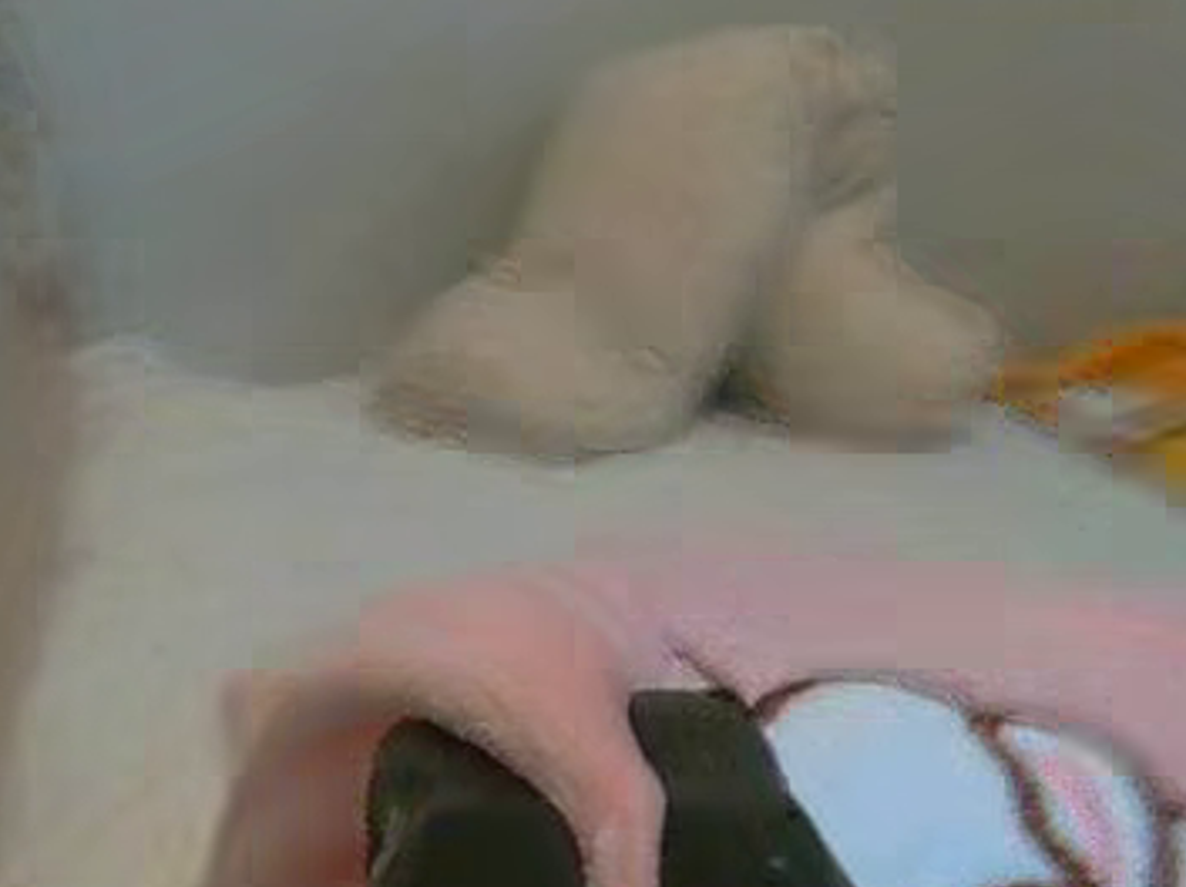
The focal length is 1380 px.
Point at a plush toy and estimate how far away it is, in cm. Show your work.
Pixel: (683, 233)
Edges: (671, 44), (691, 423)
Size in the image = sqrt((691 - 671)**2 + (423 - 44)**2) = 380 px
Actual size ~ 28.6 cm
Distance from the camera = focal length * actual size / size in the image = 1380 * 28.6 / 380 = 103.9 cm
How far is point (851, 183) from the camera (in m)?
1.072
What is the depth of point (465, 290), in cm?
100.3
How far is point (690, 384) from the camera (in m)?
1.029
